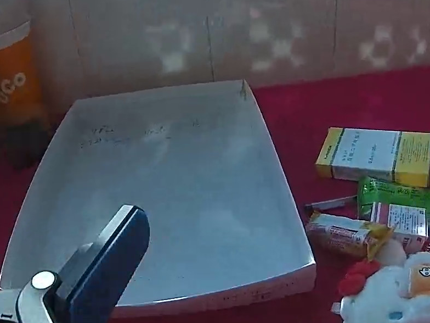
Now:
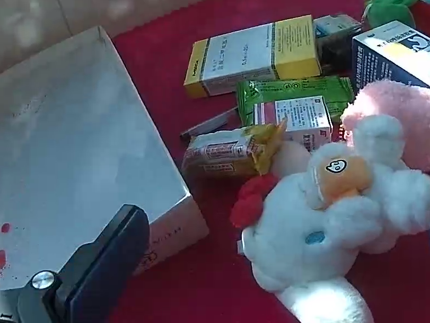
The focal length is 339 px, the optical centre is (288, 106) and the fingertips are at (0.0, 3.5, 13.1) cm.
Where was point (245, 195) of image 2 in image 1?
[353, 273]
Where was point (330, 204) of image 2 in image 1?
[413, 296]
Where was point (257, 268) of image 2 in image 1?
out of view
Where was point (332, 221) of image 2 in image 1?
[410, 308]
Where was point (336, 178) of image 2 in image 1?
[424, 280]
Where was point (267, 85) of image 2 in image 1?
[384, 186]
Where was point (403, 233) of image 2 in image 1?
out of view
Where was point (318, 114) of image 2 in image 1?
[419, 223]
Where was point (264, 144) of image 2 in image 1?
[377, 239]
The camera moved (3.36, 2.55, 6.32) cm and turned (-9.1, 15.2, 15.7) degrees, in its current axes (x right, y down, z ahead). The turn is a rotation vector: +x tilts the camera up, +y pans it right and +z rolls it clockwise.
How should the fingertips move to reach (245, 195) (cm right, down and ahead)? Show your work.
Match in image 1: (353, 273)
Lens distortion: too large to triangulate
Depth by eye ≈ 17.2 cm
Right of the camera = (x - centre x) · depth / focal length = (245 - 288) · 17.2 / 339 = -2.2 cm
Down from the camera = (y - centre y) · depth / focal length = (195 - 106) · 17.2 / 339 = 4.5 cm
From the fingertips = (right, down, depth) - fingertips = (-2.2, 4.5, 17.2) - (0.0, 3.5, 13.1) = (-2.2, 1.0, 4.1) cm
Between the fingers? no
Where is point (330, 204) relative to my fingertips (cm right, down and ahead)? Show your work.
Match in image 1: (413, 296)
Lens distortion: too large to triangulate
Depth by eye ≈ 14.8 cm
Right of the camera = (x - centre x) · depth / focal length = (330 - 288) · 14.8 / 339 = 1.8 cm
Down from the camera = (y - centre y) · depth / focal length = (204 - 106) · 14.8 / 339 = 4.3 cm
From the fingertips = (right, down, depth) - fingertips = (1.8, 4.3, 14.8) - (0.0, 3.5, 13.1) = (1.8, 0.8, 1.7) cm
Between the fingers? maybe
